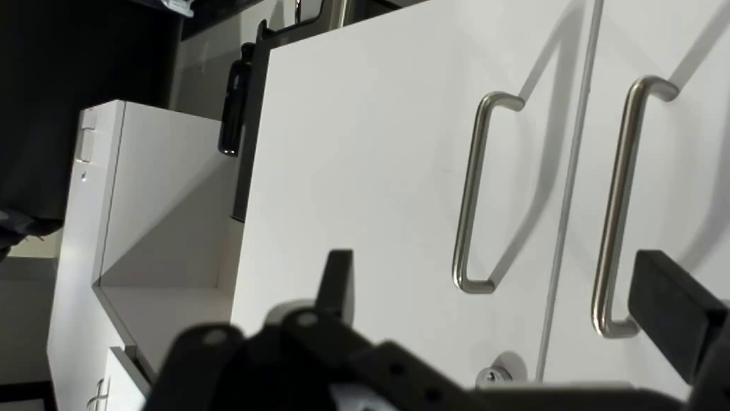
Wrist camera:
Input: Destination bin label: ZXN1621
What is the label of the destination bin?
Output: The destination bin label is ZXN1621.
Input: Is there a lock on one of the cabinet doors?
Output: Yes, there is a round silver lock near the bottom of the picture.
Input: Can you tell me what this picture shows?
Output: It shows a sideways view of white cabinets with silver bar handles, with a dark gripper in the foreground.
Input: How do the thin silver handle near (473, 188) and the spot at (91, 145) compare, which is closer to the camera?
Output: From the camera's viewpoint, the closer of the thin silver handle near (473, 188) and the spot at (91, 145) is the thin silver handle near (473, 188).
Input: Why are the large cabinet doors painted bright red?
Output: The large cabinet doors are not red; they are white.
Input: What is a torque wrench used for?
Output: A torque wrench is used to tighten a bolt or nut to a set amount of torque.
